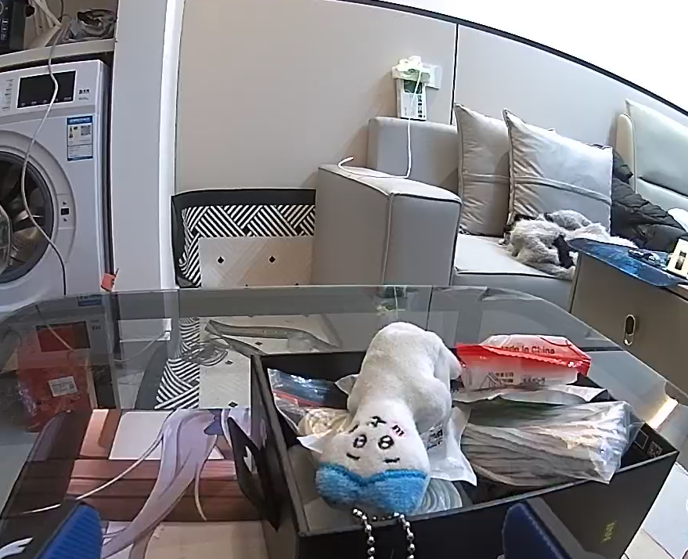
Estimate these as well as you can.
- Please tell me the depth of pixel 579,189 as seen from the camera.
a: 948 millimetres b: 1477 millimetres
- b
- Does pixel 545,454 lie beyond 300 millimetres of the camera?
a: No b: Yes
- a
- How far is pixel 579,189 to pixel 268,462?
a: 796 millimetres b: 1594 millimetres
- b
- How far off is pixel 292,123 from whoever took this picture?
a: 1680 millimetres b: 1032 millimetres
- a
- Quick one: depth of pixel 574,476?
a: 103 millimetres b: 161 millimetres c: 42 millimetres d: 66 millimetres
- b
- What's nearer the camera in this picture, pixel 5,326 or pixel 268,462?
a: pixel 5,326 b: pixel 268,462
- b
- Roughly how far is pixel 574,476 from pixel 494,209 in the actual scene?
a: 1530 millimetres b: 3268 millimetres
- a
